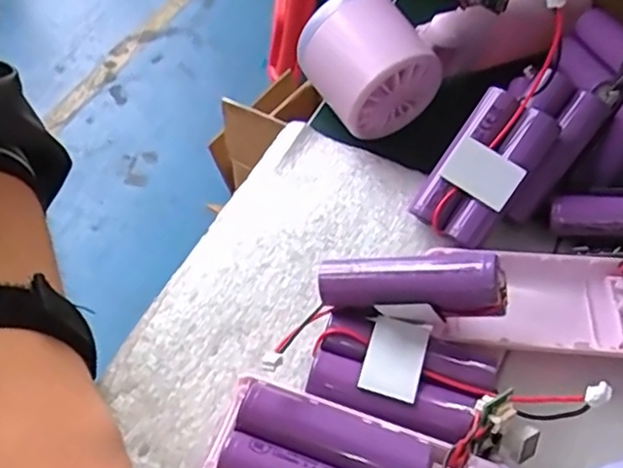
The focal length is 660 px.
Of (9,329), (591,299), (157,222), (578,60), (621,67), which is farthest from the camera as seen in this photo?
(157,222)

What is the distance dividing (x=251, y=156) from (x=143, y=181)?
39.0 cm

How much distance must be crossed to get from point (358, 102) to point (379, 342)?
12.3cm

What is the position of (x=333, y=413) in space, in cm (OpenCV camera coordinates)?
(0.8, 6.3, 23.5)

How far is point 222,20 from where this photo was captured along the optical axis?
61.55 inches

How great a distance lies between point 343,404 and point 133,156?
1073 mm

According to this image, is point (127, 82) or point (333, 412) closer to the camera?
point (333, 412)

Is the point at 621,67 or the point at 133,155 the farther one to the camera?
the point at 133,155

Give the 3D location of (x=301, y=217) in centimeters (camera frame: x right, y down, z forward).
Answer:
(-0.5, -0.8, 30.5)

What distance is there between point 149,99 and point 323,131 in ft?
3.428

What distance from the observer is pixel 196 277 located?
281mm

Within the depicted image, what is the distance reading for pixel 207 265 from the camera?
284mm

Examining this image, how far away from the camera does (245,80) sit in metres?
1.458

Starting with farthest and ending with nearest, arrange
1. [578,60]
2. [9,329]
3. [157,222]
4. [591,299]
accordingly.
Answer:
[157,222], [578,60], [591,299], [9,329]

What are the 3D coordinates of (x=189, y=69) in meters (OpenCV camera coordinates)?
(-0.248, -0.334, 1.335)

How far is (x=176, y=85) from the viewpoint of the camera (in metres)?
1.324

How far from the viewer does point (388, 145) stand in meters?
0.333

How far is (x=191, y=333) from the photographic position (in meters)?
0.266

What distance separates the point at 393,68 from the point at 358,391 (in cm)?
14.8

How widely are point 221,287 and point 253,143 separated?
1.968 ft

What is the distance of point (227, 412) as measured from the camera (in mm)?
248

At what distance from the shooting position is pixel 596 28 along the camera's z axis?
0.336 metres
